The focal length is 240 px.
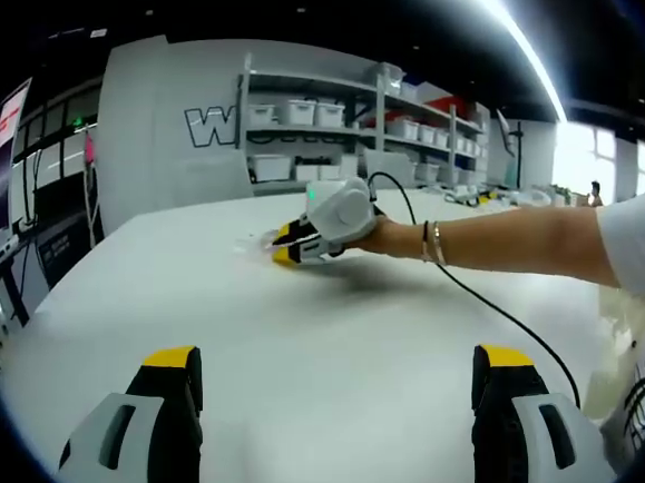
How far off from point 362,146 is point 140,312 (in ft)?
10.160

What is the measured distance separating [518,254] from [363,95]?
297.9 centimetres

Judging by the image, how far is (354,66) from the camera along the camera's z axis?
264.7 centimetres

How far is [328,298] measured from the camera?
281 mm

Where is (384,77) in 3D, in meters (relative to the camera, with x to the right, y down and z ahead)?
(0.736, -2.042, 2.327)

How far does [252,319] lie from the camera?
23.9 centimetres

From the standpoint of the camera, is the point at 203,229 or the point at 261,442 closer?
the point at 261,442

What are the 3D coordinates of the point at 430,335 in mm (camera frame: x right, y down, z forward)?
(109, 95, 207)

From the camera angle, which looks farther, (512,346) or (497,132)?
(497,132)

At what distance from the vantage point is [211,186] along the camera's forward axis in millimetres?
1216

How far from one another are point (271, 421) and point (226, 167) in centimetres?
135.6

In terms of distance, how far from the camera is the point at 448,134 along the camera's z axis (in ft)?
9.645

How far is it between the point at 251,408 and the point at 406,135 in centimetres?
315.7

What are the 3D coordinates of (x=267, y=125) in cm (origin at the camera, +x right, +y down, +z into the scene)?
(-52.0, -108.4, 197.4)

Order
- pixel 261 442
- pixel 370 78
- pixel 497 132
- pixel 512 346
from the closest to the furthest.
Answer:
1. pixel 261 442
2. pixel 512 346
3. pixel 370 78
4. pixel 497 132

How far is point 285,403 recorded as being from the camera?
0.142m

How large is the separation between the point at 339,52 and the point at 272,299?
3.502 meters

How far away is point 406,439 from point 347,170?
105.21 inches

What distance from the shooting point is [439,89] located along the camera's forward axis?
3347 millimetres

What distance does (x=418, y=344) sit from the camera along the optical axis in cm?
19.7

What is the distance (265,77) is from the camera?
1.826 meters

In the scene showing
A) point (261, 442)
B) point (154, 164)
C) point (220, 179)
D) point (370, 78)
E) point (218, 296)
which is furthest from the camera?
point (370, 78)

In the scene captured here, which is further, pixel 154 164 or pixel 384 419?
pixel 154 164
